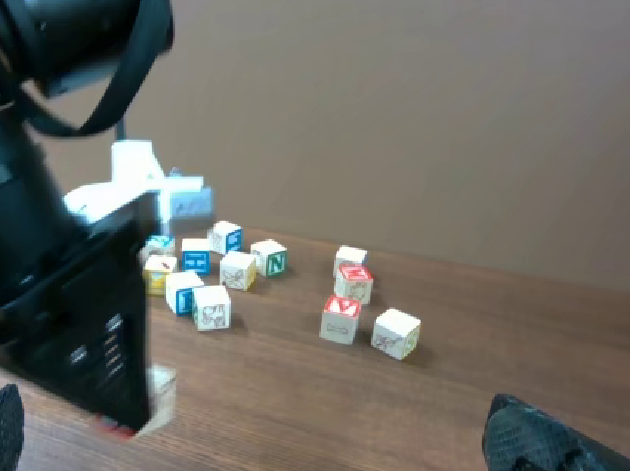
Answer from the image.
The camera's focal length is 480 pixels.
fingertip plane to the blue-marked cube near [185, 281] ... 0.34 m
the blue-marked cube near [185, 281] left/right from fingers ... left: 0.07 m
the cream cube near [395, 337] left-right offset from the gripper axis ... right: 0.12 m
fingertip advance needed to reach the cream cube near [395, 337] ... 0.27 m
